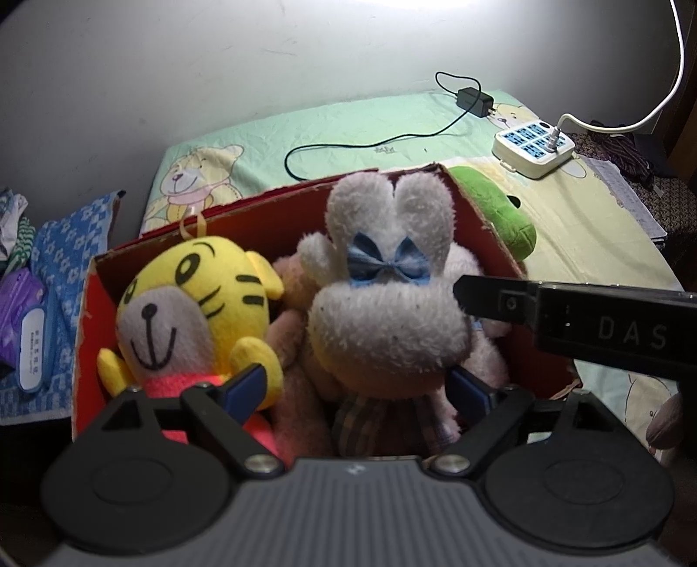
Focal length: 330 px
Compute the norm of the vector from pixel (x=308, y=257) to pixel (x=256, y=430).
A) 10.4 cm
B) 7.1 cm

A

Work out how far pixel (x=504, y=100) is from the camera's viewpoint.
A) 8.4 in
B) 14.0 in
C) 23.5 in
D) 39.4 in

C

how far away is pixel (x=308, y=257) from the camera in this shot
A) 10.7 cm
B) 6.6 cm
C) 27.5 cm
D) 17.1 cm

D

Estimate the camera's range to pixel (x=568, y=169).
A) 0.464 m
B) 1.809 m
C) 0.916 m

A

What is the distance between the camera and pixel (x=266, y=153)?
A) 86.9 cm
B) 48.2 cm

B

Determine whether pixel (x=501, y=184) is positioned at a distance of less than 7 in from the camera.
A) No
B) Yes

A

